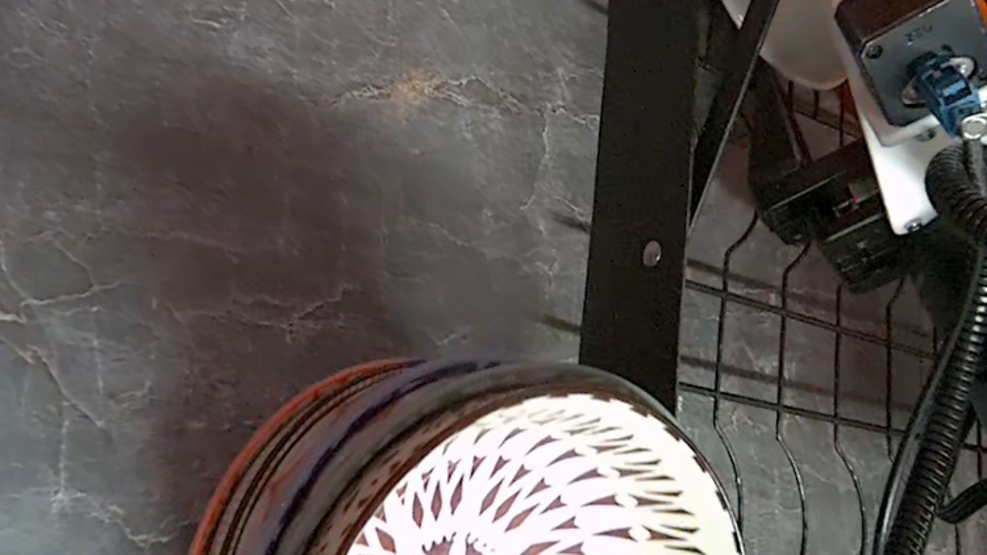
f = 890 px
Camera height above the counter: 27.7 centimetres
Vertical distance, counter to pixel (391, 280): 0.0 centimetres
